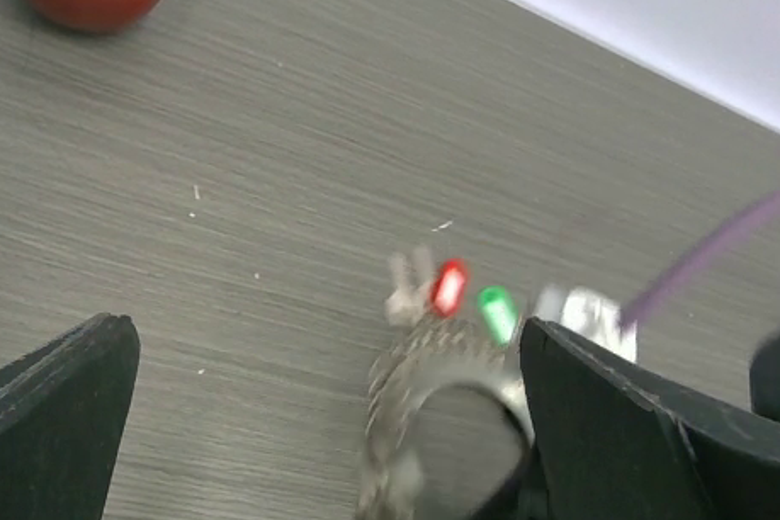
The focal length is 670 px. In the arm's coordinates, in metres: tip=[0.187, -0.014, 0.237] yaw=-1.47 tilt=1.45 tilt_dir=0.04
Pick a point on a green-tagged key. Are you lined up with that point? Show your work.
Green-tagged key: at (495, 299)
Where the gripper would land if it went straight down: (143, 511)
Offset right in the picture ≈ 0.229 m
Offset up in the picture ≈ 0.162 m
Picture right, in the arm's axes = (cos(yaw), sin(yaw)) = (cos(-1.47), sin(-1.47)) = (0.101, -0.995)
Picture up, in the arm's axes = (-sin(yaw), cos(yaw)) = (0.995, 0.101)
Move = offset right · picture right + offset up · picture up = 0.229 · (0.101, -0.995) + 0.162 · (0.995, 0.101) = (0.184, -0.211) m
Goal = tip + move = (0.187, -0.014) + (0.184, -0.211) = (0.371, -0.225) m
Length of the move = √(0.184² + (-0.211)²) = 0.280 m
Lined up (within 0.02 m)? 0.280 ≥ 0.02, so no
